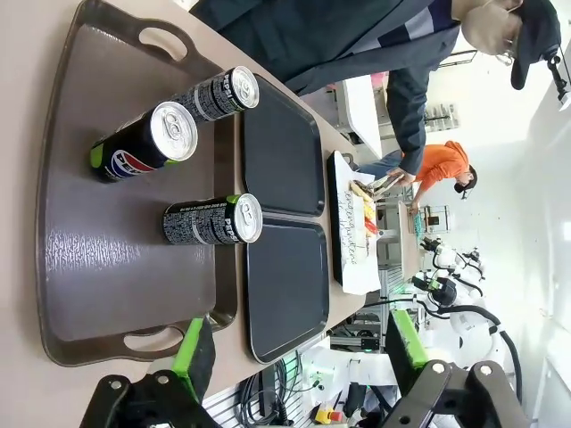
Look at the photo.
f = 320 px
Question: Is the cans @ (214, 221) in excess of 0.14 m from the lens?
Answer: Yes.

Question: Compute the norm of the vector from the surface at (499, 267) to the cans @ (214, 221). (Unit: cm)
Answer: 368.3 cm.

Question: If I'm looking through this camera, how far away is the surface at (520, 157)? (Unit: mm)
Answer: 2684 mm.

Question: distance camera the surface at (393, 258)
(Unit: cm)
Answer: 215.5 cm.

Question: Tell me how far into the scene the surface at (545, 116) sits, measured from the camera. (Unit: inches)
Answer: 82.7 in.

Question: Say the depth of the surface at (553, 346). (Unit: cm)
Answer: 204.7 cm.

